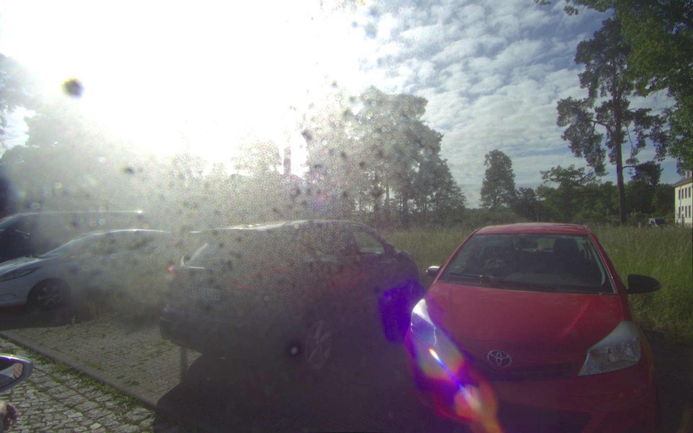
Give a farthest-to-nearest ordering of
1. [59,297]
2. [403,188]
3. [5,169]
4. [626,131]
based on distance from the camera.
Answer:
[403,188] > [626,131] > [5,169] > [59,297]

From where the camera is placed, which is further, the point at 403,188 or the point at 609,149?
the point at 403,188

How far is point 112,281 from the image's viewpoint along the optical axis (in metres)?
7.85

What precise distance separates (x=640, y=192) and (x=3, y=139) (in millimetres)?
65203

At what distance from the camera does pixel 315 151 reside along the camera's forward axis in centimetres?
4915

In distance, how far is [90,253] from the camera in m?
7.41

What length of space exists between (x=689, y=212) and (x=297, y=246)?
101 m

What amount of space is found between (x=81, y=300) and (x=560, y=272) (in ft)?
29.1

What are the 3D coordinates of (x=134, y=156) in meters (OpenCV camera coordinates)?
(-38.63, -11.67, 64.38)

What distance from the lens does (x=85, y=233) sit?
318 inches

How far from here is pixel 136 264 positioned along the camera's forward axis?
8.29 meters

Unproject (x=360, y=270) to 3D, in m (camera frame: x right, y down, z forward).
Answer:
(0.17, 0.57, 4.45)

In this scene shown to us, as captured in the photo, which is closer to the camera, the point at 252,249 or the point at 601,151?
the point at 252,249

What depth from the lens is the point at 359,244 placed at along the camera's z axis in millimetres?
4723

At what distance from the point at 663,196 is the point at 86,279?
43.3 meters

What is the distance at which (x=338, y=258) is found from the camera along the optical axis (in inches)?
163

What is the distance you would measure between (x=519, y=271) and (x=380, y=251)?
179cm

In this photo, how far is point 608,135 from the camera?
1490 inches

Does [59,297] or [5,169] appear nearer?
[59,297]

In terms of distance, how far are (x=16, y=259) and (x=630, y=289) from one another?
1027cm

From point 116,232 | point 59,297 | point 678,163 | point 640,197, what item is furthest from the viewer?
point 640,197

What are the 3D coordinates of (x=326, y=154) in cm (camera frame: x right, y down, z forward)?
(-293, -940, 5088)

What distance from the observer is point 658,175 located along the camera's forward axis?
3271cm
